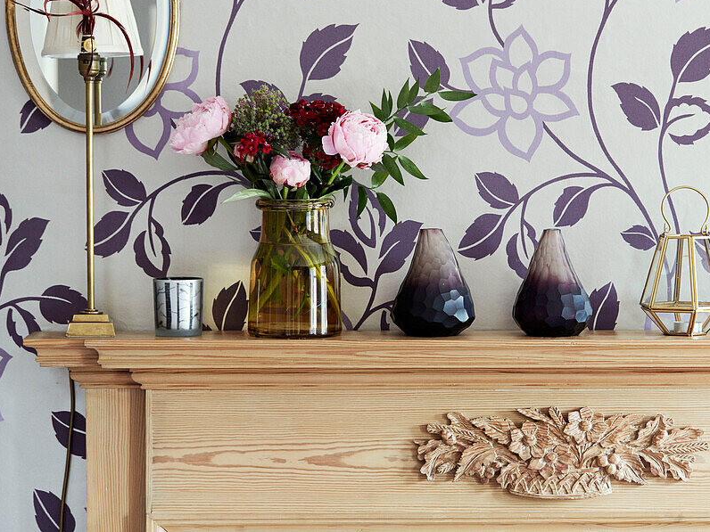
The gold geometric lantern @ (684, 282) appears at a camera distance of 1.64 meters.
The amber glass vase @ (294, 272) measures 0.13 meters across.
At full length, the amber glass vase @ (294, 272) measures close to 0.20 meters.
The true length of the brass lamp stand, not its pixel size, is 0.44 meters.
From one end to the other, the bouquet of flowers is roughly 0.44 meters.
